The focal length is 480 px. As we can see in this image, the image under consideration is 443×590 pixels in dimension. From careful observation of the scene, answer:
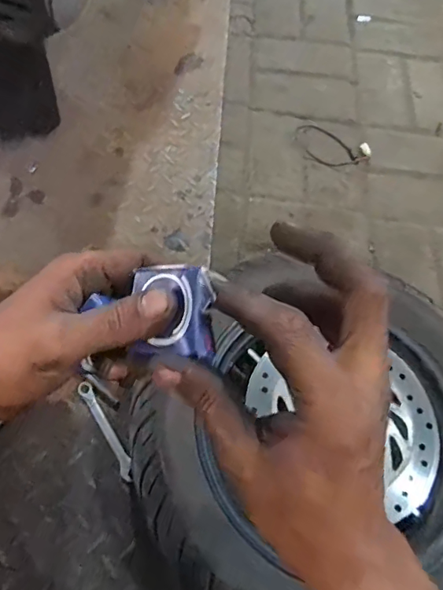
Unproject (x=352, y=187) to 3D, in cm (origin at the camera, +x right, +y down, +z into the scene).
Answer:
(22.6, -19.2, 85.3)

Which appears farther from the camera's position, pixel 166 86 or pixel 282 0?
pixel 282 0

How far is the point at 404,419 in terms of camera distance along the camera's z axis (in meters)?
0.586

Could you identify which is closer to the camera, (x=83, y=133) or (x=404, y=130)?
(x=83, y=133)

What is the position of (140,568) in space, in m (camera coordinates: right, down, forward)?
(-0.094, 0.305, 0.571)

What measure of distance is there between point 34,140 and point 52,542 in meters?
0.604

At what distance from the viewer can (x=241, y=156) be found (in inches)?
33.63

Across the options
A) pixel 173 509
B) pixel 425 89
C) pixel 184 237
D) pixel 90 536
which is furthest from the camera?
pixel 425 89

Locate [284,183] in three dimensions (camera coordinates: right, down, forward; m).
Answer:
(0.109, -0.199, 0.845)

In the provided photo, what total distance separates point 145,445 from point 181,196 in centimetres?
41.5

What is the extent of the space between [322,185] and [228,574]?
606 mm

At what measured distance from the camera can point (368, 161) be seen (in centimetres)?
87.3

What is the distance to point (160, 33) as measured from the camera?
36.72 inches

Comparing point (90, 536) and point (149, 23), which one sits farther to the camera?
point (149, 23)

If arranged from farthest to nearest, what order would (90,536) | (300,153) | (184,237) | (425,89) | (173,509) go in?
1. (425,89)
2. (300,153)
3. (184,237)
4. (90,536)
5. (173,509)

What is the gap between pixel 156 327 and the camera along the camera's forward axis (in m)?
0.226

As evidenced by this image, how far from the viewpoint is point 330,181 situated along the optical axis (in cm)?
85.6

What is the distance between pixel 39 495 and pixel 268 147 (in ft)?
2.185

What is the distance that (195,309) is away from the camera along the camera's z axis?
224 mm

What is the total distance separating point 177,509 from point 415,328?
1.241 ft

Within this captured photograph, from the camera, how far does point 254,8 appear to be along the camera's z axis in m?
1.018

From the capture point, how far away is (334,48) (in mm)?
987

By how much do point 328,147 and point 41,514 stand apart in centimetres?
74.1
